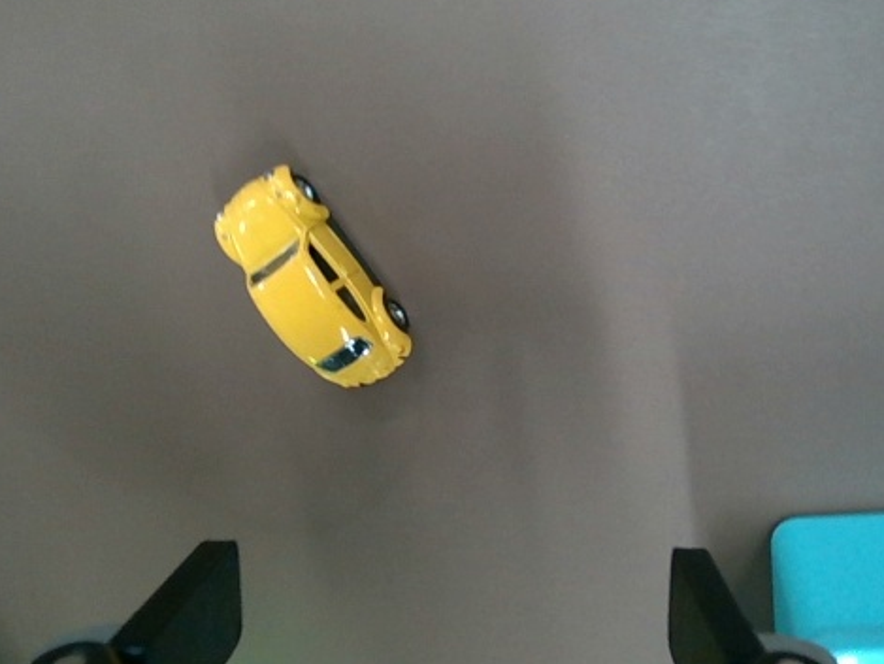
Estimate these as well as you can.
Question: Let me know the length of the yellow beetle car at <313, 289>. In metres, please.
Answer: 0.105

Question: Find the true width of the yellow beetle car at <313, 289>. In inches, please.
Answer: 2.0

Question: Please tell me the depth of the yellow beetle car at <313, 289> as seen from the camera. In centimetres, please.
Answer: 31.2

